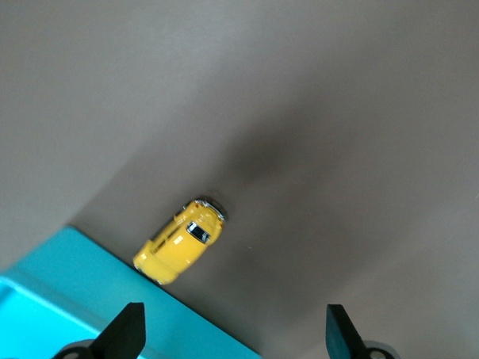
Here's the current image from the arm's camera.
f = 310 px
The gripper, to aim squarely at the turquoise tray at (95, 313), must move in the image down.
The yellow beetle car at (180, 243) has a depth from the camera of twelve inches.
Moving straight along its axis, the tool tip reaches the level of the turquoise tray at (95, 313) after four inches.
